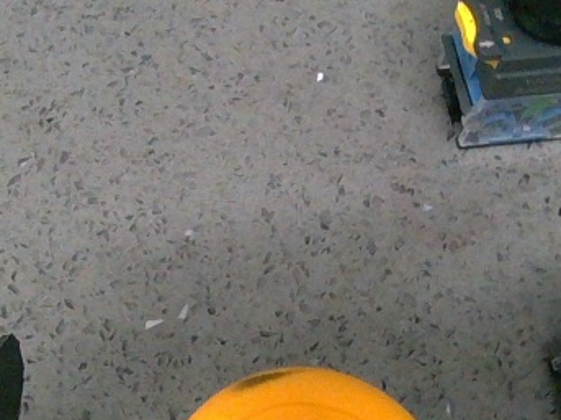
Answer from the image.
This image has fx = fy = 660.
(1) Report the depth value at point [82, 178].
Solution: 18 cm
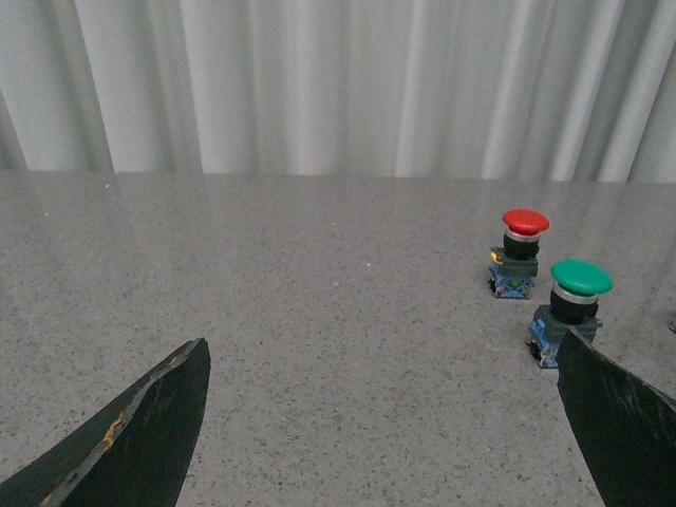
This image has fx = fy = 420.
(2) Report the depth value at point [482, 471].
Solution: 24 cm
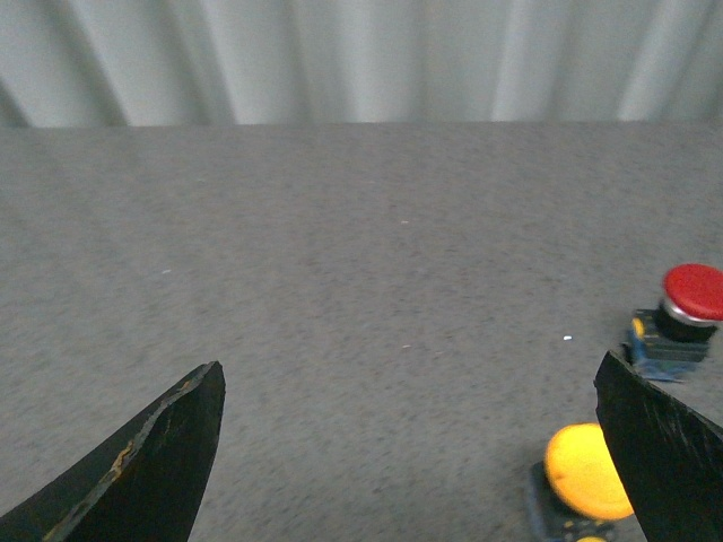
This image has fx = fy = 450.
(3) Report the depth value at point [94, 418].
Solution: 30 cm
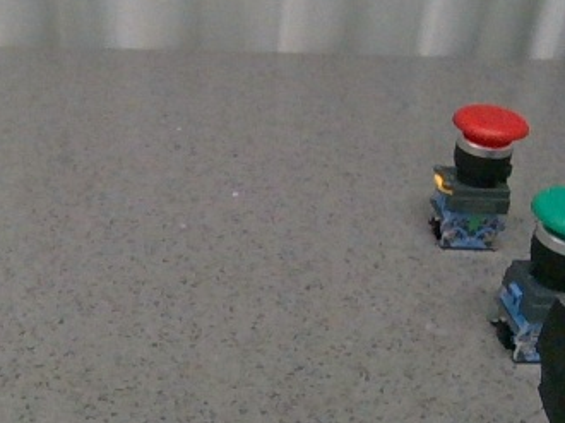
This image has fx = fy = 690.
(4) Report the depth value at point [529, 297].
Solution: 32 cm
